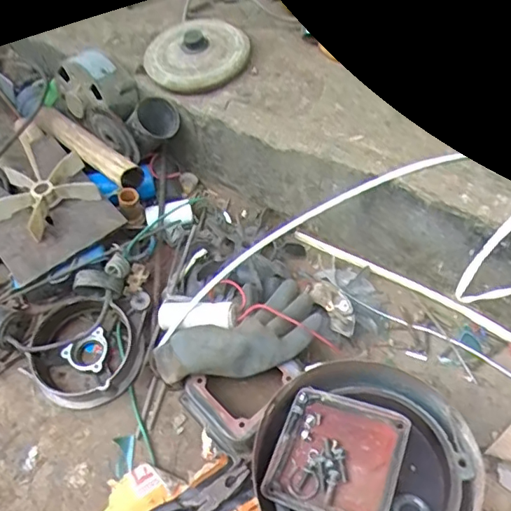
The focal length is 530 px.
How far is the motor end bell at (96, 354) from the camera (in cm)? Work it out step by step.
Opposite edges: (25, 354), (143, 354)
Real size ≈ 13.9 cm
Size in the image = 143 − 25 = 118 px
Depth = focal length × real size ÷ size in the image = 530 × 13.9 ÷ 118 = 62.4 cm
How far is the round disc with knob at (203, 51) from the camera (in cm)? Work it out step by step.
Opposite edges: (143, 55), (249, 55)
Real size ≈ 14.0 cm
Size in the image = 249 − 143 = 106 px
Depth = focal length × real size ÷ size in the image = 530 × 14.0 ÷ 106 = 70.0 cm
